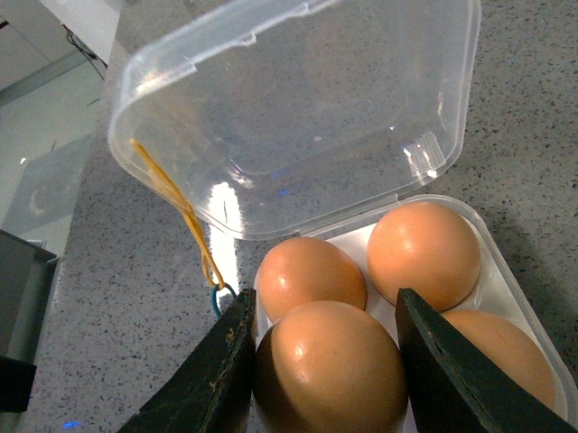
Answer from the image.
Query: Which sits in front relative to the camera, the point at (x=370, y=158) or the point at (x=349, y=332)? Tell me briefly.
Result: It's the point at (x=349, y=332).
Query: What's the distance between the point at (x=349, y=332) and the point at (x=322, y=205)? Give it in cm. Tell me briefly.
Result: Just about 14.4 cm.
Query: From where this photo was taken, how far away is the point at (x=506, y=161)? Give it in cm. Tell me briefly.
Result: Estimated at 18.6 cm.
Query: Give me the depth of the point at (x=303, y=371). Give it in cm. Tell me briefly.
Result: Close to 7.8 cm.
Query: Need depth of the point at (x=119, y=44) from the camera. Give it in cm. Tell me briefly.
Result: The depth is 48.4 cm.
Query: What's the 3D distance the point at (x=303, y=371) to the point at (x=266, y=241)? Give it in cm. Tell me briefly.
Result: About 14.8 cm apart.
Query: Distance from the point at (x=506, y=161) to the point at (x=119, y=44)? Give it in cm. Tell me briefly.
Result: ~50.1 cm
